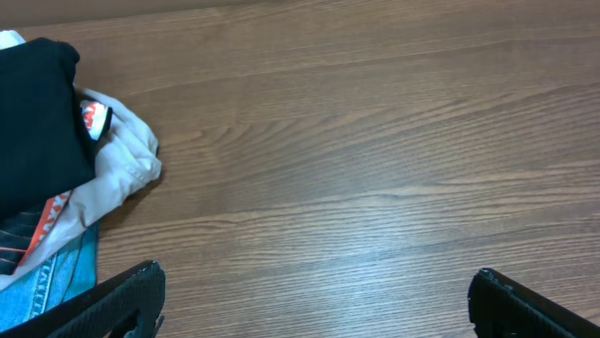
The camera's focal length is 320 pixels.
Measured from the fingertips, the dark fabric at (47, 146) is 28.4 centimeters away.
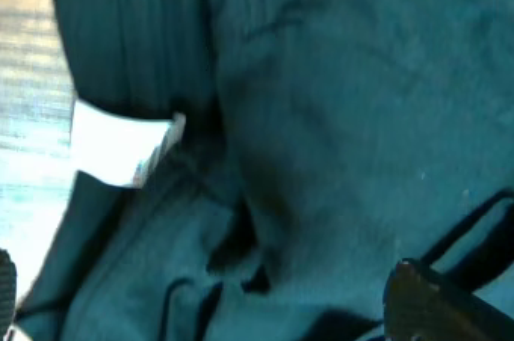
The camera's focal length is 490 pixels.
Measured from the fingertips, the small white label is 7.1 centimeters away.
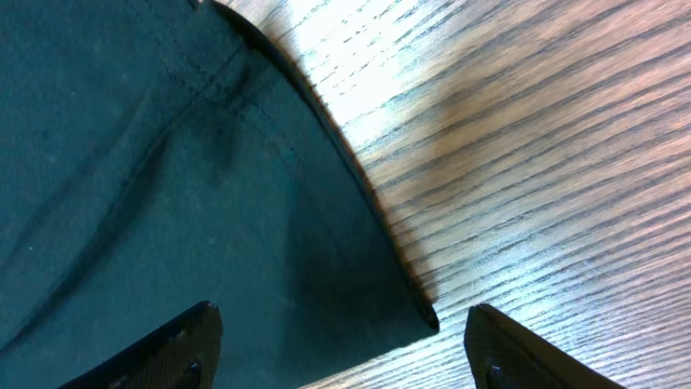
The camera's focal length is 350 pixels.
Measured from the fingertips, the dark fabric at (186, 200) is 9.0 centimeters away.
